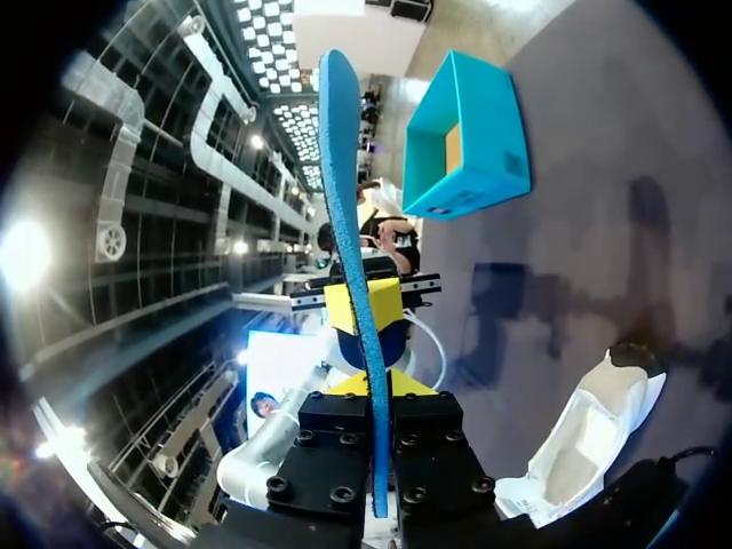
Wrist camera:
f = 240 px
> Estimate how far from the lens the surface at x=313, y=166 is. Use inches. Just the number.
286.2
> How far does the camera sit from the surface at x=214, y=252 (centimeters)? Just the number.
550.7
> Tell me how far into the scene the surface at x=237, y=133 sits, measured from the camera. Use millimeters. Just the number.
5100
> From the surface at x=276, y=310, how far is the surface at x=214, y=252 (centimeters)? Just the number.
250.6
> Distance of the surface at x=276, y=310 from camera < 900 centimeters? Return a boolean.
True
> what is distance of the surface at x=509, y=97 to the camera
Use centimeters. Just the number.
31.6
